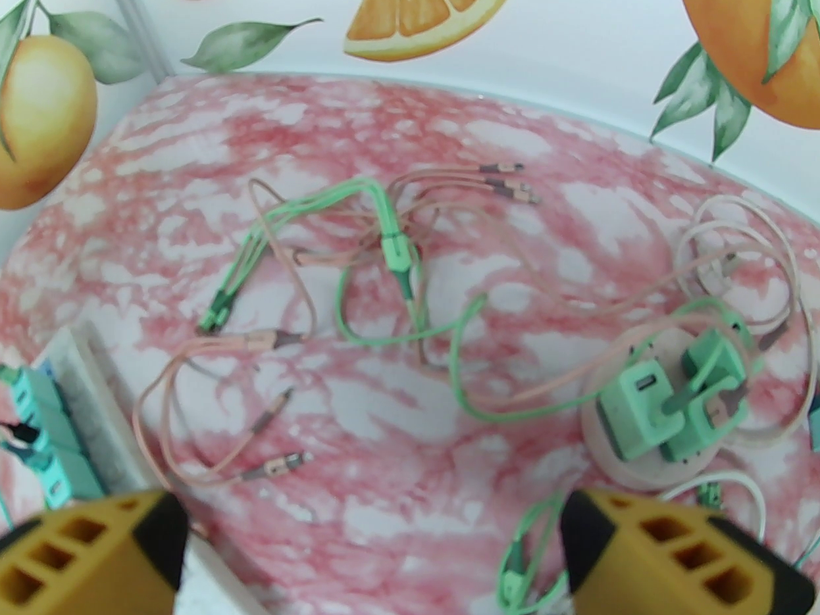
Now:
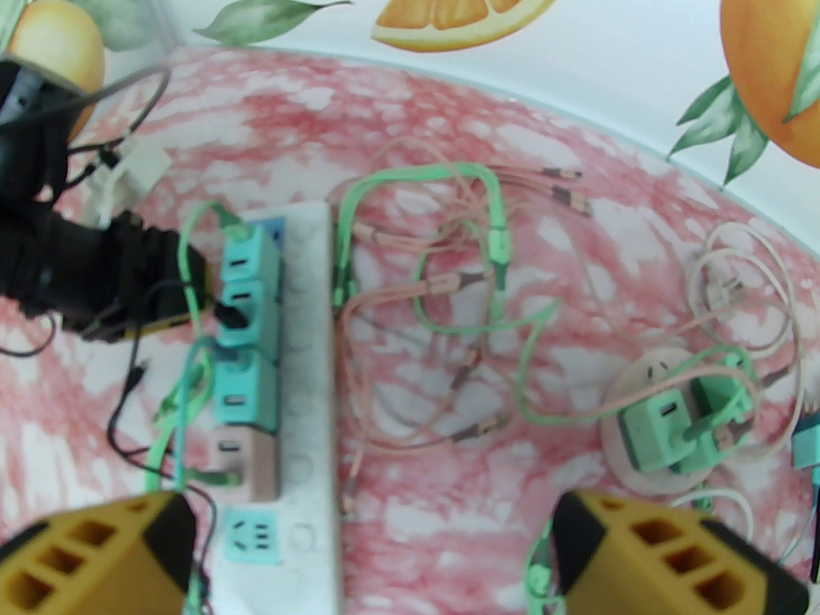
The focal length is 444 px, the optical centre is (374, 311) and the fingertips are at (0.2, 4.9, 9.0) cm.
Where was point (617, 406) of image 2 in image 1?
[596, 390]
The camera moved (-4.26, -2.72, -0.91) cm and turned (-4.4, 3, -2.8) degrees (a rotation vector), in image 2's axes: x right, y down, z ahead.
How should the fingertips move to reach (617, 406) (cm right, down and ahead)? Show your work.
Same point in image 1: (596, 390)
Lens distortion: too large to triangulate
Depth by eye ≈ 23.0 cm
Right of the camera ≈ 14.7 cm
Down from the camera ≈ 5.7 cm
Offset = (right, down, depth) - fingertips = (14.7, 5.7, 23.0) - (0.2, 4.9, 9.0) = (14.5, 0.8, 14.0) cm
Would closing now pinch that exact spot? no
